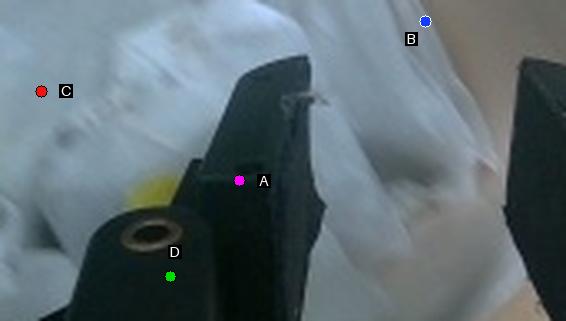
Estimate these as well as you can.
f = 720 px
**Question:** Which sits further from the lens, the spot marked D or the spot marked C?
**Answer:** spot marked C

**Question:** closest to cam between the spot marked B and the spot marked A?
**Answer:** spot marked A

